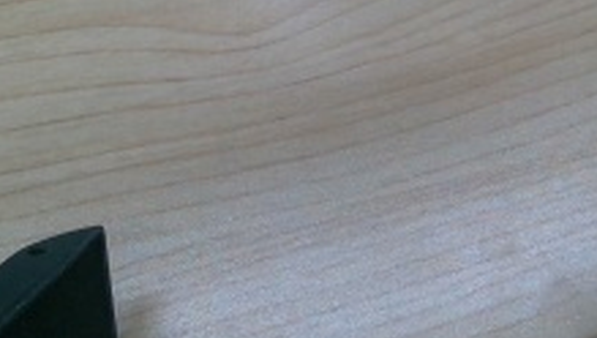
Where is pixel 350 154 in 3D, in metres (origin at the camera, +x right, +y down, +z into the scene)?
(0.010, -0.003, 0.117)

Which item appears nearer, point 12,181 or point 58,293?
point 58,293

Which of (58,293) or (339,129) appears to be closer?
(58,293)

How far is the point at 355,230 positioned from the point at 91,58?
0.070 m

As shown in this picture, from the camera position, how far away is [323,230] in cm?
10.9

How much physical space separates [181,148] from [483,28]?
0.238 ft

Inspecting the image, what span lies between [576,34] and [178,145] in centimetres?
9.2

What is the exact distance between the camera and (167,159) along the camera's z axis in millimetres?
118

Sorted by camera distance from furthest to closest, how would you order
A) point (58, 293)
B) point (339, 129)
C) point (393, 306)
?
point (339, 129), point (393, 306), point (58, 293)

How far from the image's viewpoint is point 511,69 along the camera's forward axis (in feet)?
0.420

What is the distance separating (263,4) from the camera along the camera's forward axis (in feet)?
0.460

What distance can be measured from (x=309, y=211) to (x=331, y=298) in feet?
0.058

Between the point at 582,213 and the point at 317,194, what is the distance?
0.050m

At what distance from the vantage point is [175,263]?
10.6cm

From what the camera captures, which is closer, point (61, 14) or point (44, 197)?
point (44, 197)

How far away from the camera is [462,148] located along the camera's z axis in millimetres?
117

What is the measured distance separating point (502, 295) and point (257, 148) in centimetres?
5.4

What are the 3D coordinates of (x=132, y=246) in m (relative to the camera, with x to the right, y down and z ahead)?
(-0.030, 0.014, 0.108)

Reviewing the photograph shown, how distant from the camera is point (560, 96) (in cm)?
12.4

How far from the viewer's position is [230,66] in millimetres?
130

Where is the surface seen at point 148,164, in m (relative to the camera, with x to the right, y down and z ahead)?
(-0.029, -0.001, 0.118)

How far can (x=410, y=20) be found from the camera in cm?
13.6

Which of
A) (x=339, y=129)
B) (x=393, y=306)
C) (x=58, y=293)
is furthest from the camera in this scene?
(x=339, y=129)
